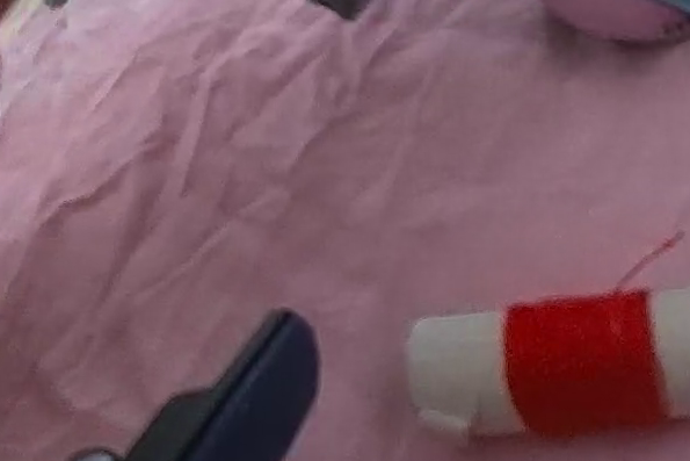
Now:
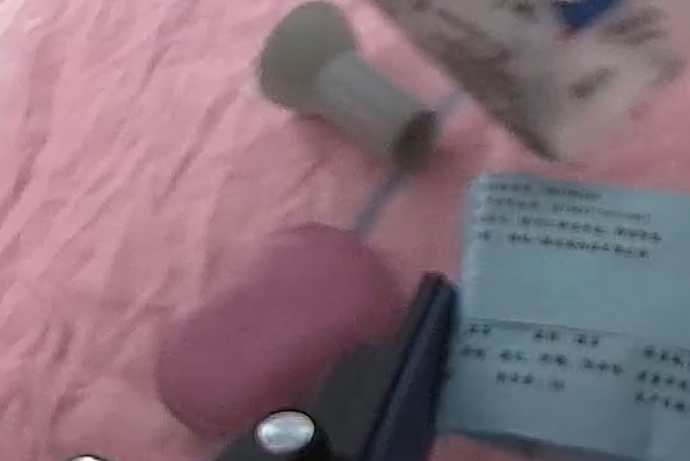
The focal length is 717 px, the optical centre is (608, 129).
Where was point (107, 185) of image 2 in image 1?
out of view
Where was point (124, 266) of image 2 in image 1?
out of view
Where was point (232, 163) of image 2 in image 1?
out of view
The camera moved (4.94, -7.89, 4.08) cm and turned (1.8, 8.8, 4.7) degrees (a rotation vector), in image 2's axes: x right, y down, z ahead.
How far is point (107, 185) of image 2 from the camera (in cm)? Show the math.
Match in image 1: out of view, so can't triangulate
Estimated depth ≈ 17.8 cm
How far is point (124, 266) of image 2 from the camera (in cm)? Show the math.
Match in image 1: out of view, so can't triangulate
Estimated depth ≈ 16.0 cm
